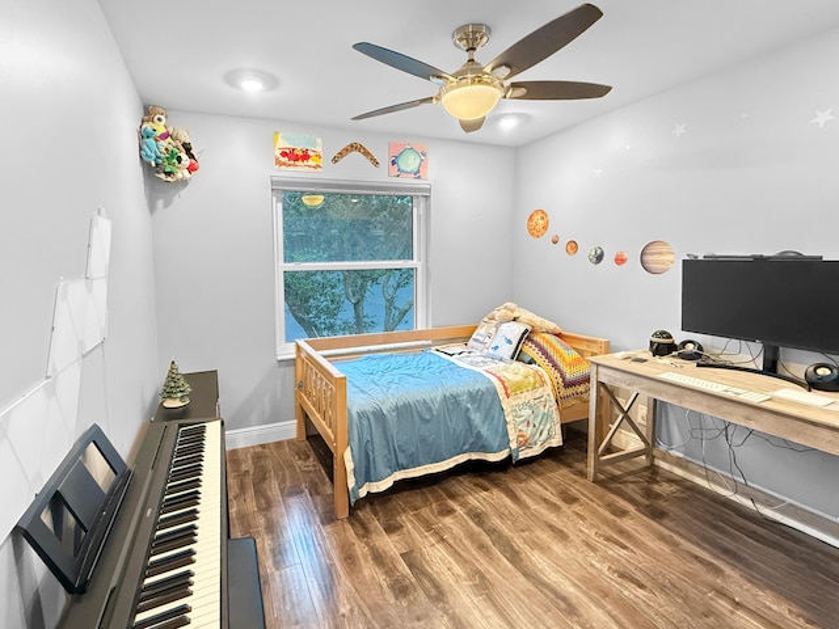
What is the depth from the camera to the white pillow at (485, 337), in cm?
391.5
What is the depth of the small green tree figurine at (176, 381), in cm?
236.9
